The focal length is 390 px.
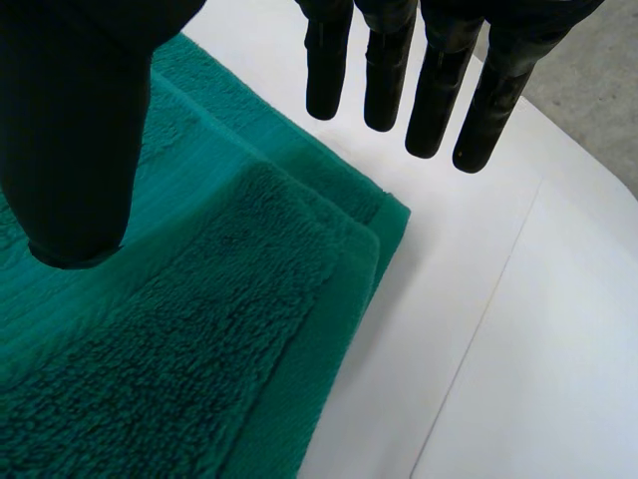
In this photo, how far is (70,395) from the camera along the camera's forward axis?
0.09 m

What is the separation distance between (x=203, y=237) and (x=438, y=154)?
8.11 inches

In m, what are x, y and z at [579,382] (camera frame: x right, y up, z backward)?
(0.151, -0.084, -0.222)

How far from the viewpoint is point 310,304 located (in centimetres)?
13.4

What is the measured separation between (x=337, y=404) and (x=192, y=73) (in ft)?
0.59

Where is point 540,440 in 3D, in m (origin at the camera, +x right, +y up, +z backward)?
(0.108, -0.098, -0.186)

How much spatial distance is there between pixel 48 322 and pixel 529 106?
1.763 ft

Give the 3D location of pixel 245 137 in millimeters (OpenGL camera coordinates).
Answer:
(-36, 51, -201)

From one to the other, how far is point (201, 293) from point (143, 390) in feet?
0.11

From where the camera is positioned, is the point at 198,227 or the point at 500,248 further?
the point at 500,248

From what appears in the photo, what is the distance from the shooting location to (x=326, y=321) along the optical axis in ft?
0.43

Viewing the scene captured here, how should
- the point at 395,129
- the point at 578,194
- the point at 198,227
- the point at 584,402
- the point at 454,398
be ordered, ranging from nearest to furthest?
the point at 198,227 < the point at 454,398 < the point at 584,402 < the point at 395,129 < the point at 578,194

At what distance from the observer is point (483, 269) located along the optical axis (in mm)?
237

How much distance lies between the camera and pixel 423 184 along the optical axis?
0.846ft

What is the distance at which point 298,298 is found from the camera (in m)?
0.13

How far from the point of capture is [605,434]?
208 mm

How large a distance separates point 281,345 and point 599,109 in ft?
1.71

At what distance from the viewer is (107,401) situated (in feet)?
0.31

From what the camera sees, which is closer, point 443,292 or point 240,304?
point 240,304

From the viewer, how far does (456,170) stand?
0.29m

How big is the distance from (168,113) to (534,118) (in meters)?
0.44

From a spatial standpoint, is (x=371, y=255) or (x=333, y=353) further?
(x=371, y=255)

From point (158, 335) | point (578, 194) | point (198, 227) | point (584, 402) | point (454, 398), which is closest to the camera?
point (158, 335)
